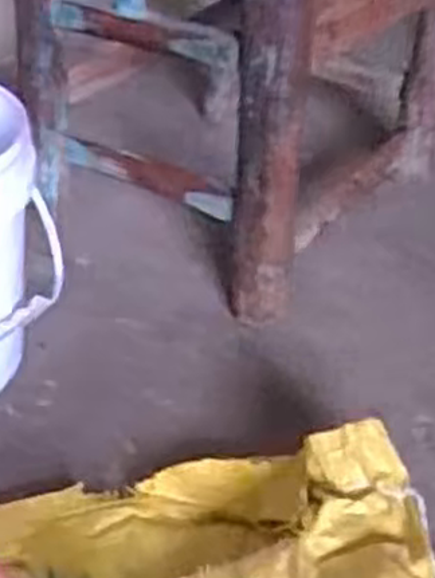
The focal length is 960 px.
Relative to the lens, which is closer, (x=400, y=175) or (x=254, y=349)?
(x=254, y=349)

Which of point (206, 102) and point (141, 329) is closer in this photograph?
point (141, 329)

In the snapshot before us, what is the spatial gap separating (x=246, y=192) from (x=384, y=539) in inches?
11.59

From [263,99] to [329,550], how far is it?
1.077ft

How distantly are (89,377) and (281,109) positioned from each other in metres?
0.251

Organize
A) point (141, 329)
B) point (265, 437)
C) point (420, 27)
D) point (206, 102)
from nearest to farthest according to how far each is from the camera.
1. point (265, 437)
2. point (141, 329)
3. point (420, 27)
4. point (206, 102)

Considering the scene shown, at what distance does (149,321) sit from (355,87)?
1.226 ft

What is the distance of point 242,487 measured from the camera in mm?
632

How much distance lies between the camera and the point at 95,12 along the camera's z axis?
749mm

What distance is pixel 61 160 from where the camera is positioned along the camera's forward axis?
2.789 ft

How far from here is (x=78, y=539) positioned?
607 millimetres

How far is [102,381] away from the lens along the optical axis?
0.741 metres

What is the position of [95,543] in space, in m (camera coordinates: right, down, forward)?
(-0.077, 0.162, 0.607)

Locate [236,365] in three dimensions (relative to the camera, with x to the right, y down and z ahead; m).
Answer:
(0.015, 0.060, 0.753)

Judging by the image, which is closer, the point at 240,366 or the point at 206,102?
the point at 240,366

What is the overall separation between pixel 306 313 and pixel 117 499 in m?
0.252

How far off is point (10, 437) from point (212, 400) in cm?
15.5

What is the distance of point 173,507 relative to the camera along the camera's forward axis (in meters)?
0.627

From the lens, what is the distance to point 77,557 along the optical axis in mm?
601

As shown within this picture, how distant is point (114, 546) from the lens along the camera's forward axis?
0.610 meters

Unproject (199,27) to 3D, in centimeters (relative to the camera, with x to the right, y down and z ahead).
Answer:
(-1.4, -19.2, 70.9)

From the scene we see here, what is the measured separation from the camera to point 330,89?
1.018 m

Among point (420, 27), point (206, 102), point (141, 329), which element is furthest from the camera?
point (206, 102)
